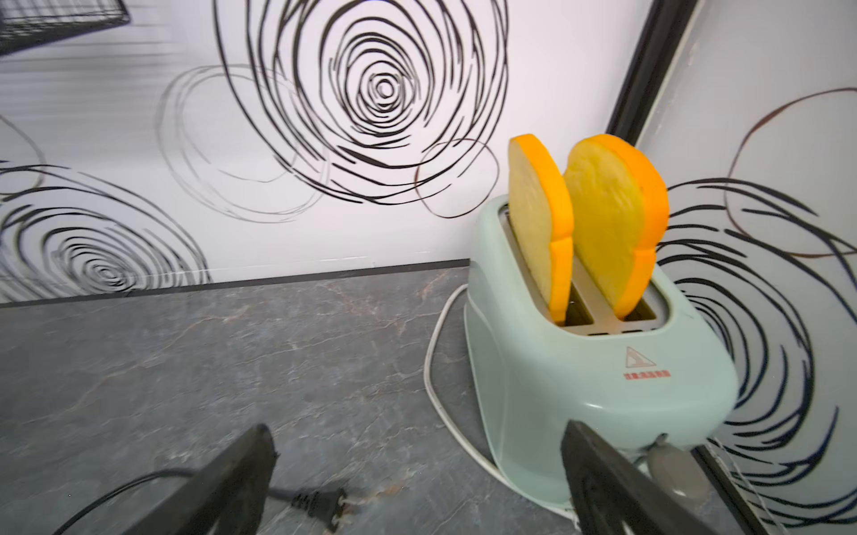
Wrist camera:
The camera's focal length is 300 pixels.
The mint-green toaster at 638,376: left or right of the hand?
right
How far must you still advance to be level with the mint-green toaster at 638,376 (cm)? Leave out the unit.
6
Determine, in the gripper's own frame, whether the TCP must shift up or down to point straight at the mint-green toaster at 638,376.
down
